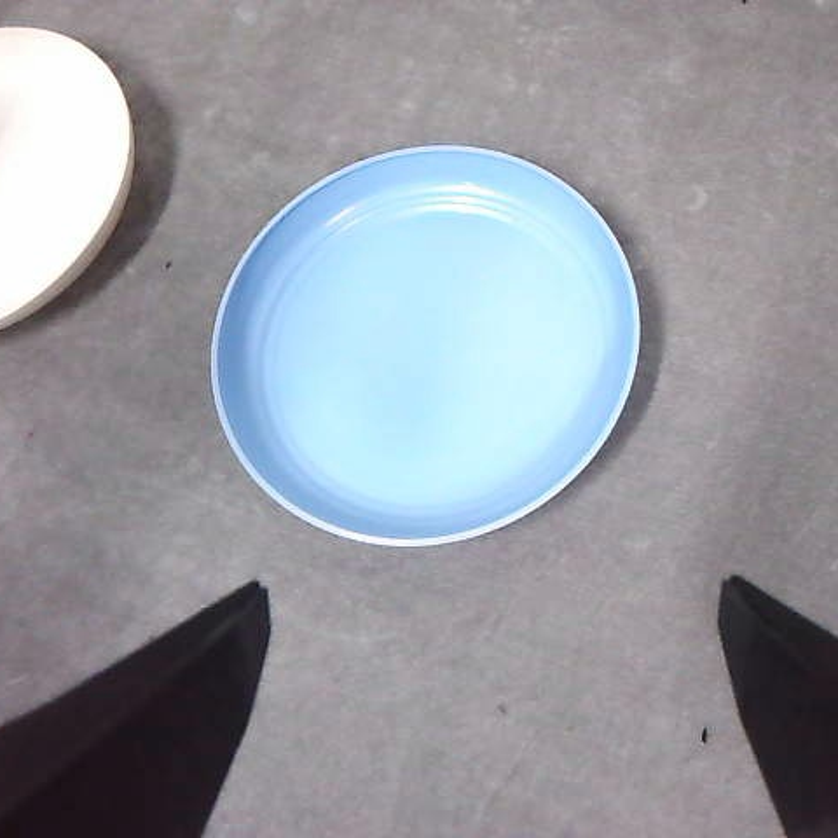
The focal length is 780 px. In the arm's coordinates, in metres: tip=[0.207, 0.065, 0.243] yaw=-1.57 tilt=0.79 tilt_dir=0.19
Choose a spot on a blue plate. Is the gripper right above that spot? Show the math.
Blue plate: at (428, 336)
Where the gripper would land: (590, 699)
Error right in the image ≈ -0.071 m
Error up in the image ≈ 0.165 m
Image right, in the arm's axes = (cos(yaw), sin(yaw)) = (cos(-1.57), sin(-1.57)) = (0.001, -1.000)
Image up, in the arm's axes = (-sin(yaw), cos(yaw)) = (1.000, 0.001)
Move = error right × image right + error up × image up = -0.071 × (0.001, -1.000) + 0.165 × (1.000, 0.001) = (0.165, 0.071) m
New position = tip + move = (0.207, 0.065) + (0.165, 0.071) = (0.372, 0.136) m
Distance to move = √(0.165² + 0.071²) = 0.180 m
Lined up (within 0.02 m)? 0.180 ≥ 0.02, so no
